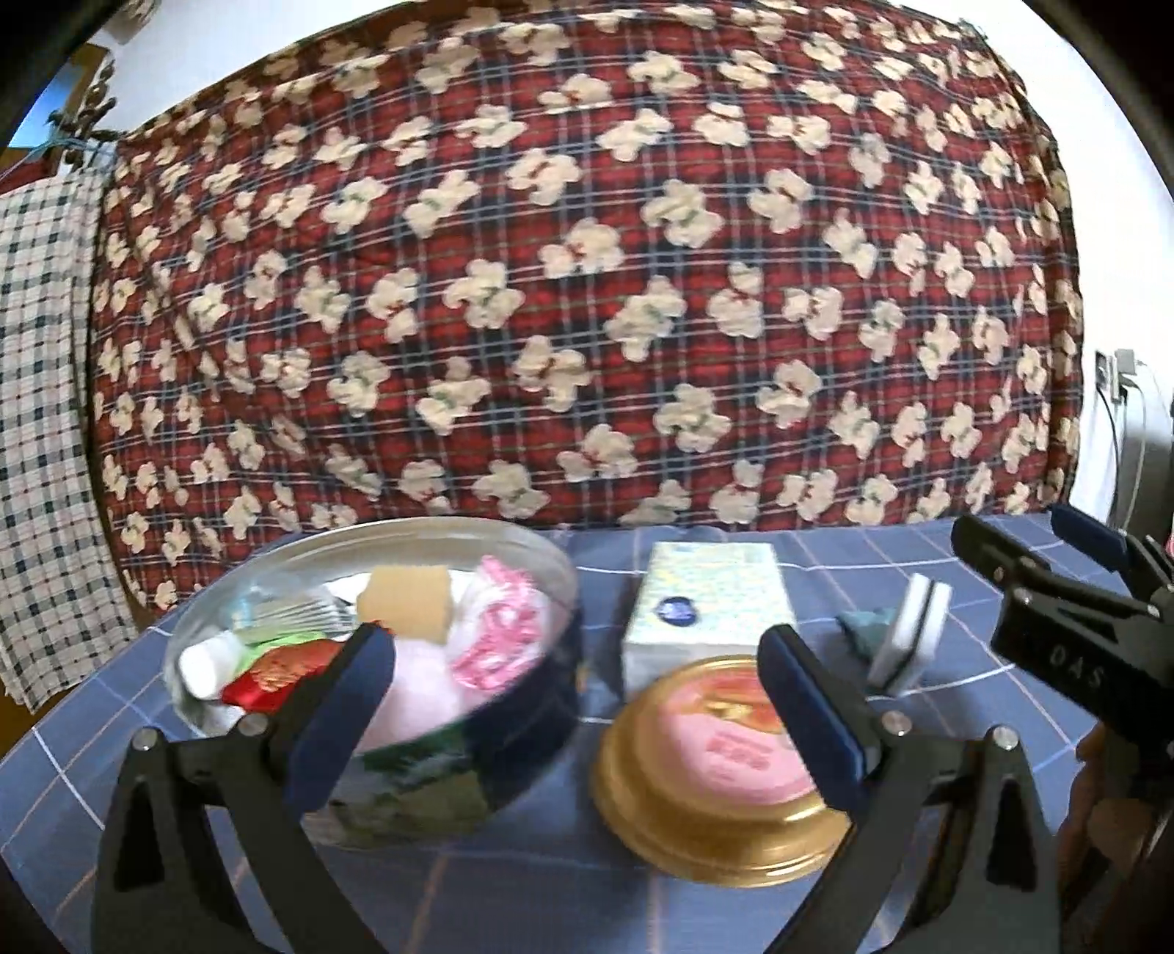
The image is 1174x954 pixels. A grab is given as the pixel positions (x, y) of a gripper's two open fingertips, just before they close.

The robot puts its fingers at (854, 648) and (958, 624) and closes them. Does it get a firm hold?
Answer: Yes

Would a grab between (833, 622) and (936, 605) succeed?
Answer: No

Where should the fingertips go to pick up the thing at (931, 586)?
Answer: [[872, 625], [950, 652]]

